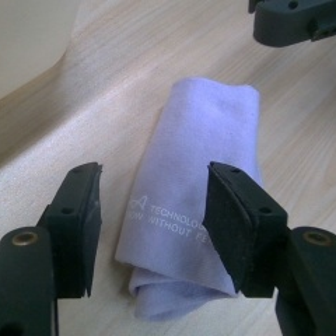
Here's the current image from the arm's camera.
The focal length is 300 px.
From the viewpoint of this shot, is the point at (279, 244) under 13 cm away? Yes.
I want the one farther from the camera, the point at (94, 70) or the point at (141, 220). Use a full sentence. Of the point at (94, 70) and the point at (141, 220), the camera is farther from the point at (94, 70).
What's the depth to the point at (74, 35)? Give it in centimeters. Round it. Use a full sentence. The distance between the camera and the point at (74, 35) comes out to 15 cm.
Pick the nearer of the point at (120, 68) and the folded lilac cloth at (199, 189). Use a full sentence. Of the two, the point at (120, 68) and the folded lilac cloth at (199, 189), the one nearest the camera is the folded lilac cloth at (199, 189).
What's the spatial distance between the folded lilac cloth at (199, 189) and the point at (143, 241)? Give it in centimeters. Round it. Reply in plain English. Straight-line distance, the folded lilac cloth at (199, 189) to the point at (143, 241): 3 cm.
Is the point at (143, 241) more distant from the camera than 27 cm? No.
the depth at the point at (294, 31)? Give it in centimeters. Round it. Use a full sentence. The estimated depth of the point at (294, 31) from the camera is 13 cm.
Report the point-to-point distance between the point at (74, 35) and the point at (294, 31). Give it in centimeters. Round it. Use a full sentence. The actual distance between the point at (74, 35) and the point at (294, 31) is close to 10 cm.
